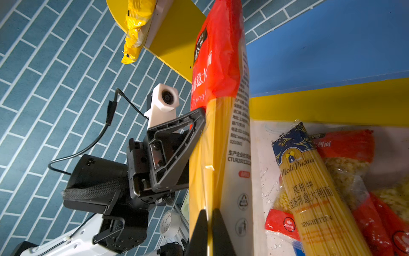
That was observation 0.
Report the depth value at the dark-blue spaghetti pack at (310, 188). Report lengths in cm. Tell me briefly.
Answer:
24.5 cm, roughly.
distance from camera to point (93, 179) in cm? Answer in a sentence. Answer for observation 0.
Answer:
It's 16.5 cm away.
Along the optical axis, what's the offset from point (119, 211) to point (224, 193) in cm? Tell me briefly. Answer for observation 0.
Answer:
-11.0 cm, approximately.
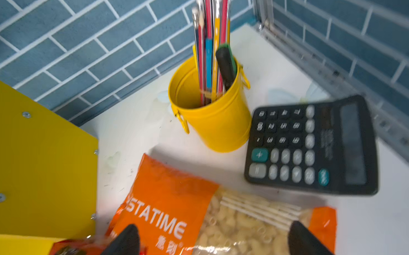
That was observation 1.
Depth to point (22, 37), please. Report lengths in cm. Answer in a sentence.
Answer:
It's roughly 35.7 cm from the lens.
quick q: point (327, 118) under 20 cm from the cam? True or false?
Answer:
false
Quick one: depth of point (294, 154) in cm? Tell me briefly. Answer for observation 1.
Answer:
24.0 cm, roughly.
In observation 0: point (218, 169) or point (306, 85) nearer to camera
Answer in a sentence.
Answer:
That's point (218, 169).
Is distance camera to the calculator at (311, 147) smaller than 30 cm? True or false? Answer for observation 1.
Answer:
true
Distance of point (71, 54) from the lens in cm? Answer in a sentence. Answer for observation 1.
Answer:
I'd estimate 40.5 cm.
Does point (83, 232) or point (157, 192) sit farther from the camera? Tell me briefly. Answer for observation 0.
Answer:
Farther: point (83, 232)
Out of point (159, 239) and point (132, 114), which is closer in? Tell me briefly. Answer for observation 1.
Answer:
Closer: point (159, 239)
